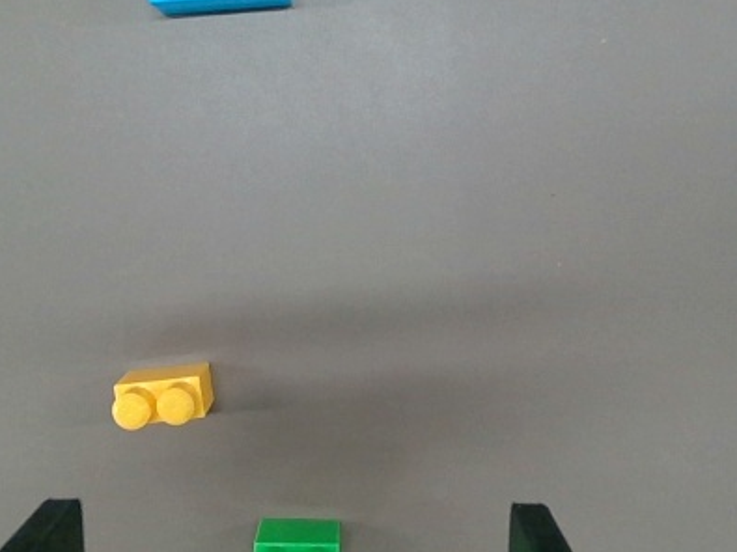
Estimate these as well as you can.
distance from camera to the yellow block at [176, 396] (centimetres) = 50.1
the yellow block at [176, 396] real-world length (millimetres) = 67
